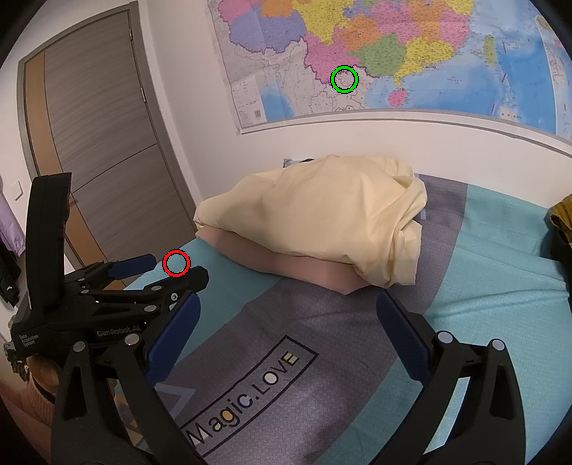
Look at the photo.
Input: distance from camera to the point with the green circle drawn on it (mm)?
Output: 331mm.
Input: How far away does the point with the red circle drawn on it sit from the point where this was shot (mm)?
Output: 380mm.
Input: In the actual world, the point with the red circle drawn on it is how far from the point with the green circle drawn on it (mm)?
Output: 471mm.
